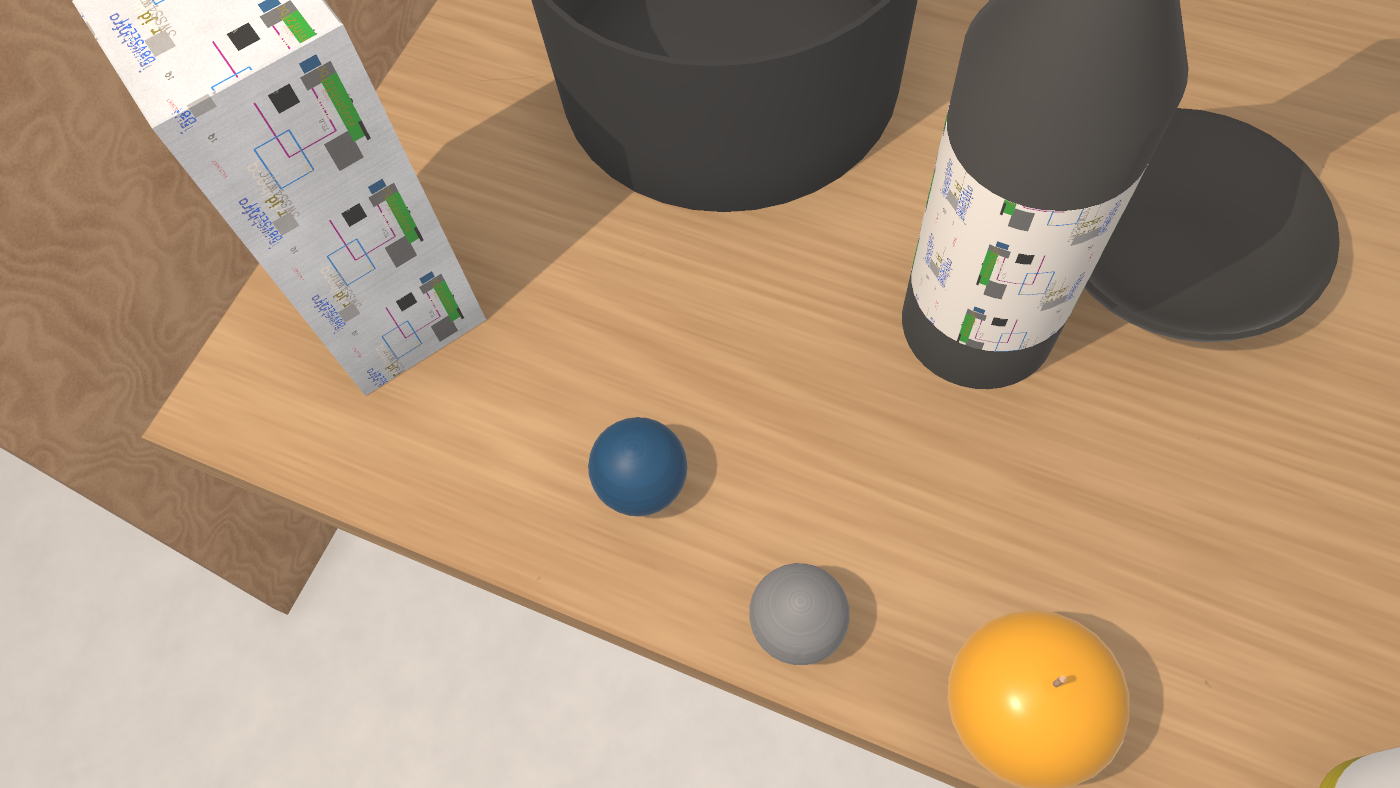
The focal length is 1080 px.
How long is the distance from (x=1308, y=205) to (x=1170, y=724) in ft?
0.861

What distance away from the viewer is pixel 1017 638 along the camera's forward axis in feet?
1.362

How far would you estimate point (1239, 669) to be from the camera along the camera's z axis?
18.17 inches

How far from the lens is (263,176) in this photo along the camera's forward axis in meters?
0.396

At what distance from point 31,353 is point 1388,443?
864 mm

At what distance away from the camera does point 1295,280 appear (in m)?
0.519

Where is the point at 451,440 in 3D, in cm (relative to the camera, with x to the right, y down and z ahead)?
(-12.2, 2.3, 52.8)

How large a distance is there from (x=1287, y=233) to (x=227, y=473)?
21.12 inches

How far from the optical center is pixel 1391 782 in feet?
1.265

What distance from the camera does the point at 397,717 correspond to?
47.73 inches

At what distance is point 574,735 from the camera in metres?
1.193

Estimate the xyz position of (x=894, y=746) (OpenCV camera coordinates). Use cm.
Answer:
(8.2, 14.9, 45.6)

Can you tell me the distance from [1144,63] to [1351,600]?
0.907 feet

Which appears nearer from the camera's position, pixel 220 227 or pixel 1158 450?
pixel 1158 450

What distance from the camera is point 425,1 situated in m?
1.113

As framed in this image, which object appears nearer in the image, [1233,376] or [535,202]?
[1233,376]

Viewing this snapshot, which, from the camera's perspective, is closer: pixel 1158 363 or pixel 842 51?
pixel 842 51

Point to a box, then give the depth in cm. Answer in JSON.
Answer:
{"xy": [297, 167], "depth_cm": 40.3}
